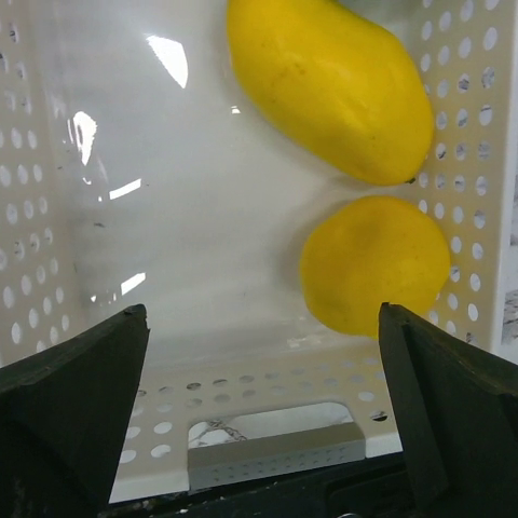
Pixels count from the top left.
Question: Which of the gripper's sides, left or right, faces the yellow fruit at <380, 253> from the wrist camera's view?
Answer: Right.

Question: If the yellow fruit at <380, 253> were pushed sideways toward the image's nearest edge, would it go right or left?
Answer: Right.

